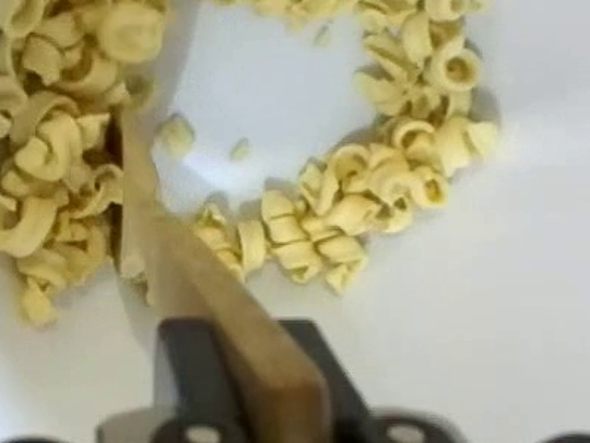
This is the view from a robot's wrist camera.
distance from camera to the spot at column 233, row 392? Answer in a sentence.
I'd estimate 0.147 m.

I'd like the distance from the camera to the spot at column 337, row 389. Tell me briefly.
Around 0.149 m.

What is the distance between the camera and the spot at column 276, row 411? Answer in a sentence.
That's 0.143 m.

